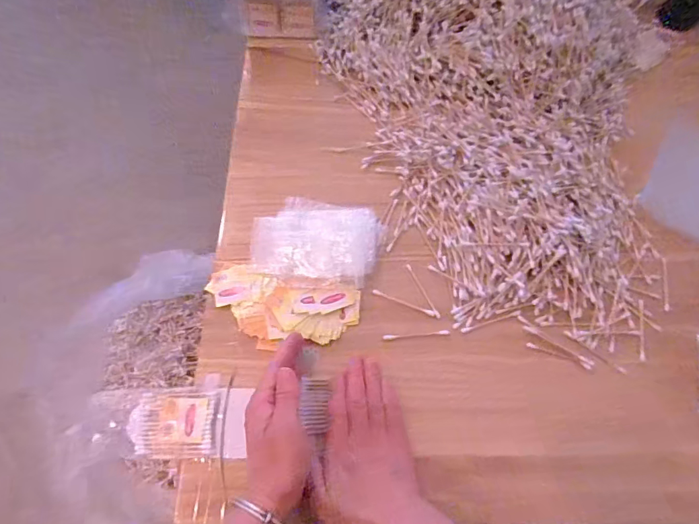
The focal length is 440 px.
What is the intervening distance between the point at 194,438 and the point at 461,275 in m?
0.32

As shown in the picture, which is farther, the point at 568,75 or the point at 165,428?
the point at 568,75

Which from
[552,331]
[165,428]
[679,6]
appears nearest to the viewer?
[165,428]

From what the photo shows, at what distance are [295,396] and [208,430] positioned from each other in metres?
0.10

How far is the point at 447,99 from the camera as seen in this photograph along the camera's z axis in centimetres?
59.4

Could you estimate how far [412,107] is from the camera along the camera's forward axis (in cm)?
59.1

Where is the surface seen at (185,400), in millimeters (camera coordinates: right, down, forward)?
(-156, 132, 417)

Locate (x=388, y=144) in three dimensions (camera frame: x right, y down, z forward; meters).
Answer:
(0.051, -0.154, 0.573)

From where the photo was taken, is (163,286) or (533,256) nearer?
(533,256)

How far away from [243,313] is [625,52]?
64.1cm

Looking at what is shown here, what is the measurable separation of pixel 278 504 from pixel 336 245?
253 mm

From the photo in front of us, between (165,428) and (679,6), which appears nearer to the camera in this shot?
(165,428)

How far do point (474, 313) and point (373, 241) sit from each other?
13.5 cm

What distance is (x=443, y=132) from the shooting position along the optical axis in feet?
1.86

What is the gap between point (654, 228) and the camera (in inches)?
20.27

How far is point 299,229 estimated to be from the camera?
491 mm

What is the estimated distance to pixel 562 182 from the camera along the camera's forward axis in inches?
20.28

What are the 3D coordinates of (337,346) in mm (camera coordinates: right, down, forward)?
(-13, 88, 452)

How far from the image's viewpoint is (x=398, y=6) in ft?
2.04

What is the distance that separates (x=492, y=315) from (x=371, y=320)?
133mm

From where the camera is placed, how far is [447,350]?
0.46 meters

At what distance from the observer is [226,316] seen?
0.46 m

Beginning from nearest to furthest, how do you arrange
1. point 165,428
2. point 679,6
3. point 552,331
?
point 165,428
point 552,331
point 679,6
